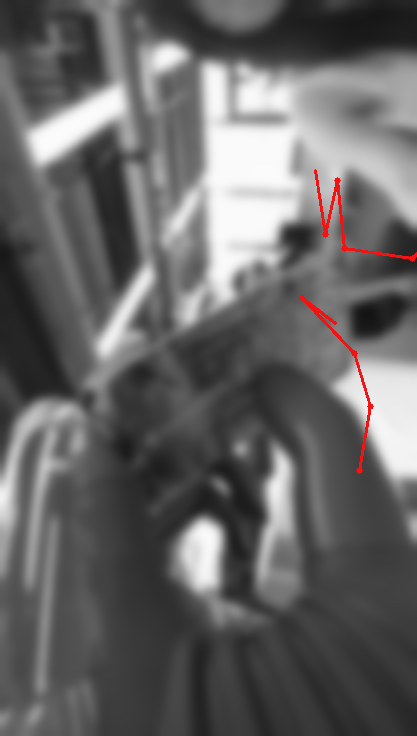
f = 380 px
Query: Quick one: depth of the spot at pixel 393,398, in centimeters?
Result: About 57.2 cm from the camera.
